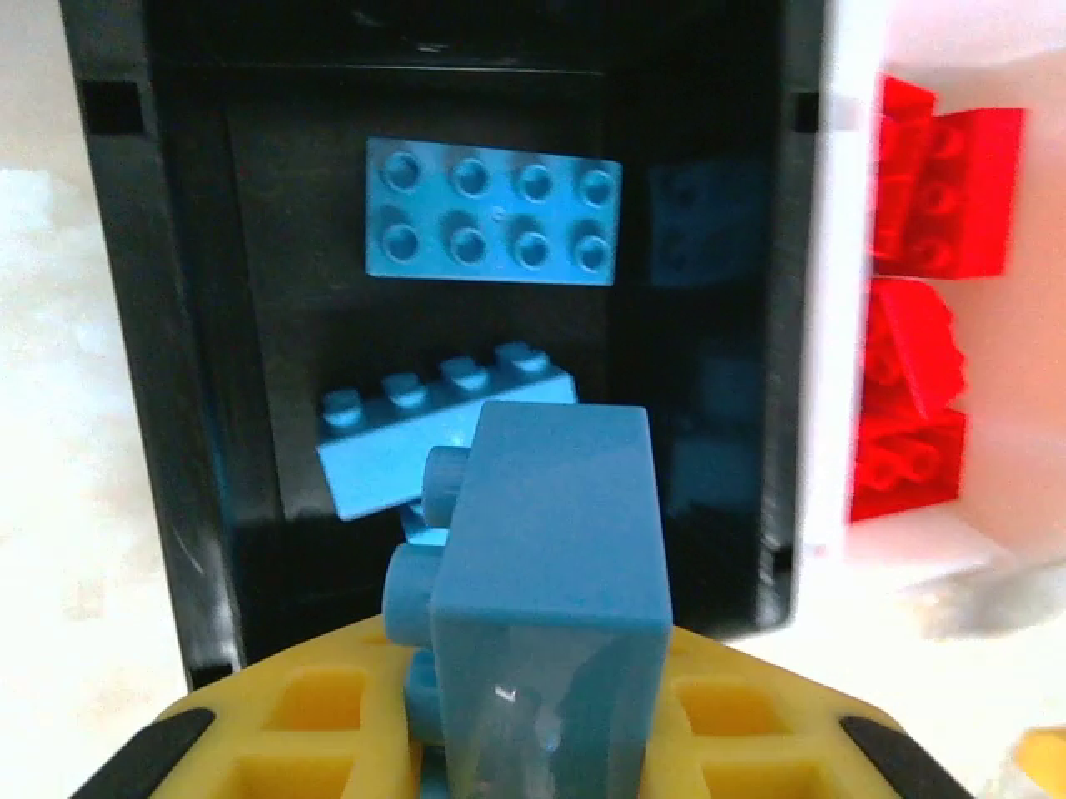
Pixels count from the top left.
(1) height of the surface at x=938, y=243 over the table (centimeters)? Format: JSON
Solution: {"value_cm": 3.0}
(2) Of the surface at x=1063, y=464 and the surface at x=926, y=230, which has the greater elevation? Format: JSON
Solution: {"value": "surface at x=1063, y=464"}
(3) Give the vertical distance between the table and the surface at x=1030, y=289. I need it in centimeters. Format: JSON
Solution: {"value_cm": 4.7}
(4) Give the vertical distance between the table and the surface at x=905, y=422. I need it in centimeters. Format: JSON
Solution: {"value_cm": 2.9}
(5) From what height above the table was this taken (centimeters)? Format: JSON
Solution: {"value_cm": 18.4}
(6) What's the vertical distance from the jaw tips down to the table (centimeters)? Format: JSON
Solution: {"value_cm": 10.5}
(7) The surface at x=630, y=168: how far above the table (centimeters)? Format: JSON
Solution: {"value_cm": 2.0}
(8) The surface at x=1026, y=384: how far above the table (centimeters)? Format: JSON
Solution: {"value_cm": 5.1}
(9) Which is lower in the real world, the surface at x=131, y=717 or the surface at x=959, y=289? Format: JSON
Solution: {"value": "surface at x=131, y=717"}
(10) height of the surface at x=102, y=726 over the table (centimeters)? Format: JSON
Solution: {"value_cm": 0.0}
